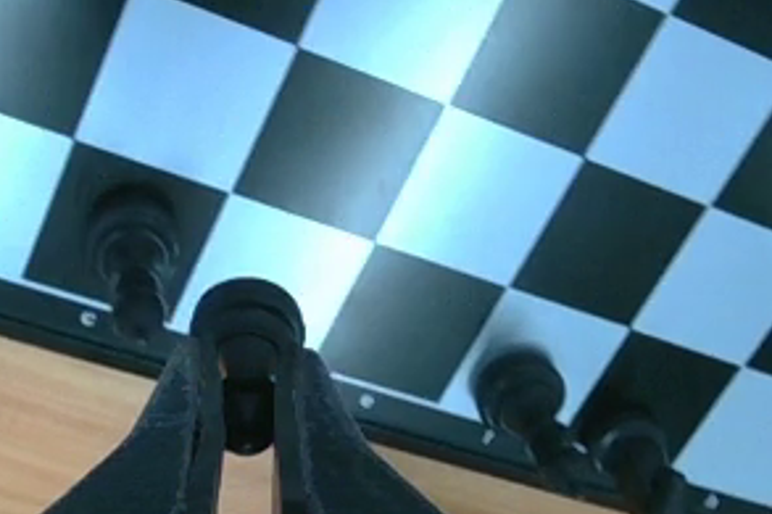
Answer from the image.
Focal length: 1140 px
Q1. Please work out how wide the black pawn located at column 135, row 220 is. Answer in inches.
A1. Just about 0.6 inches.

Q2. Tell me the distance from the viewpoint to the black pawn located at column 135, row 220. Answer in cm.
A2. The black pawn located at column 135, row 220 sits about 21.4 centimetres away.

